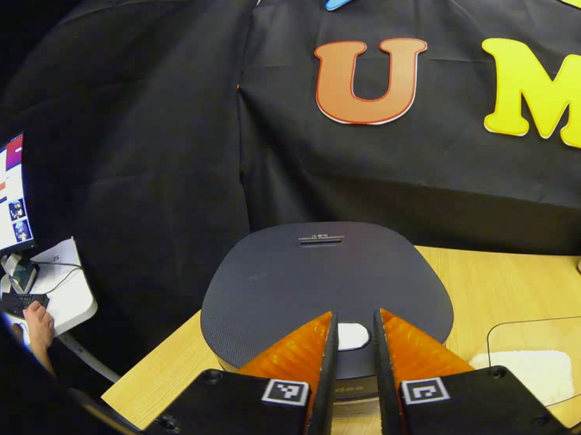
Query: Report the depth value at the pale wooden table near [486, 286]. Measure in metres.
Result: around 0.354 m
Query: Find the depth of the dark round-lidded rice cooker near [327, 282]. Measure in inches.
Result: around 7.4 in
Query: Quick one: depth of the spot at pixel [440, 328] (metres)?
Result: around 0.122 m
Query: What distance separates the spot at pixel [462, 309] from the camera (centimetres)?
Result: around 31.7 cm
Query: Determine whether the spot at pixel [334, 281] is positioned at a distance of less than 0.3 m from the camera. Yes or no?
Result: yes
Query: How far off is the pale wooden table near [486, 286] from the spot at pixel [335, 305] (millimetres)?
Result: around 400 mm
